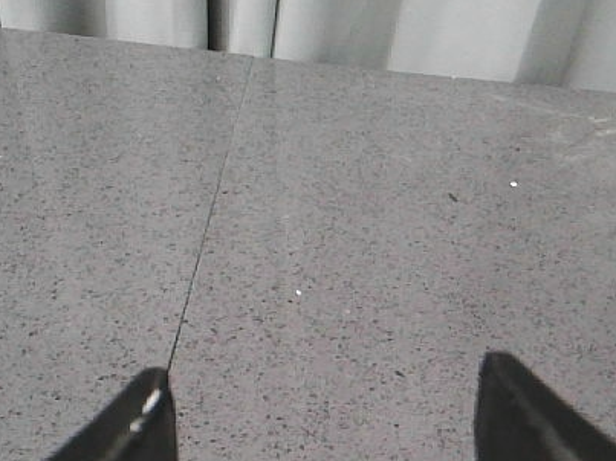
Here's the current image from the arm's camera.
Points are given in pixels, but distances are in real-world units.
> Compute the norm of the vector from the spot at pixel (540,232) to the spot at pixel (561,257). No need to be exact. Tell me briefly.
About 26 mm apart.
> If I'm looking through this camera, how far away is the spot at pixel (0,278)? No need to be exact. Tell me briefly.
Depth: 441 mm.
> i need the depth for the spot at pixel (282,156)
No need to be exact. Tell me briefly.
I'd say 566 mm.
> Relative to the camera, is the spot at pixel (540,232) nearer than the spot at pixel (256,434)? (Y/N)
N
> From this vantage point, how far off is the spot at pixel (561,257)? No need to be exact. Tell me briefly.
Roughly 502 mm from the viewpoint.
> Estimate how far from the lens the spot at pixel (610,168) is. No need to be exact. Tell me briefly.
594 mm or so.
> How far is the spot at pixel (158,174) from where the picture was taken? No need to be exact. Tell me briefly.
Depth: 533 mm.
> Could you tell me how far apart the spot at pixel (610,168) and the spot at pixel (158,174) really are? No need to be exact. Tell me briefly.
Approximately 351 mm.
